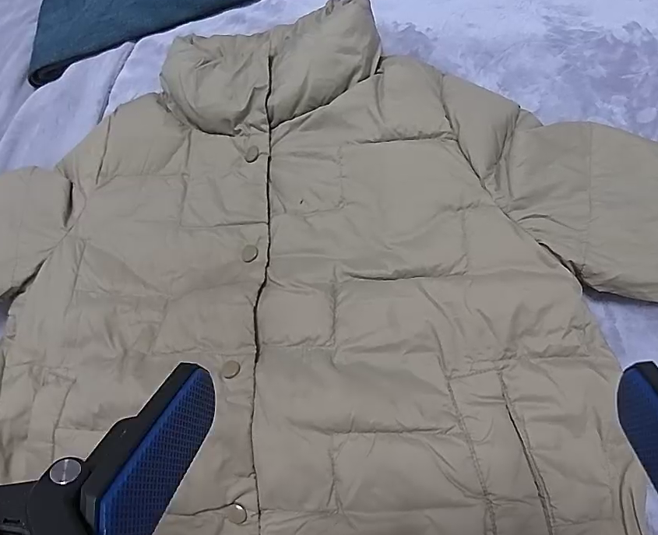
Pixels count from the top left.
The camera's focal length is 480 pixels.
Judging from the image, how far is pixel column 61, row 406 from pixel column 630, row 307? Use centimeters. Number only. 48.5
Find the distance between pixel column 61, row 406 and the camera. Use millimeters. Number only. 355
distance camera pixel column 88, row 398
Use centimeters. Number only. 35.1
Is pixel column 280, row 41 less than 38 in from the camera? yep
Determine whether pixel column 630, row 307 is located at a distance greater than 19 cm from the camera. yep
